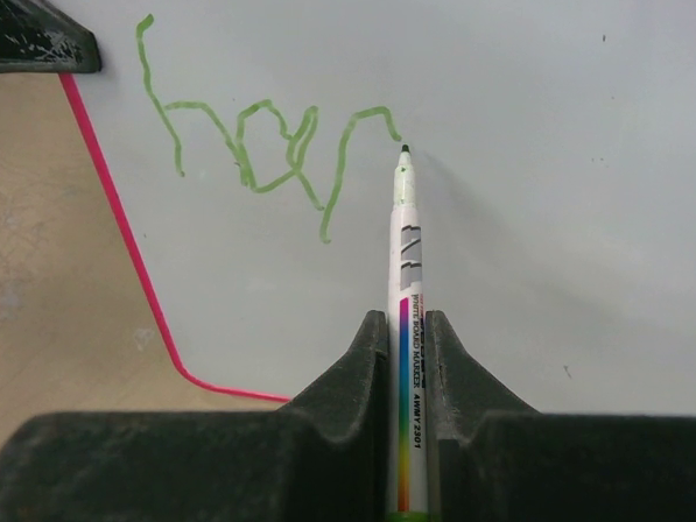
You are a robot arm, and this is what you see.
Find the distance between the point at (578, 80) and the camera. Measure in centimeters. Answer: about 17.6 centimeters
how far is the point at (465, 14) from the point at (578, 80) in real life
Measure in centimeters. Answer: about 4.7 centimeters
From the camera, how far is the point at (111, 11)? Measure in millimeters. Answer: about 203 millimeters
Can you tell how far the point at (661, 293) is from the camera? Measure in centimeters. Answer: about 22.3 centimeters
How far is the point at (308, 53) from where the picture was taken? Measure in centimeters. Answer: about 19.5 centimeters
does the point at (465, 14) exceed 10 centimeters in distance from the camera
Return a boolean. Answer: true
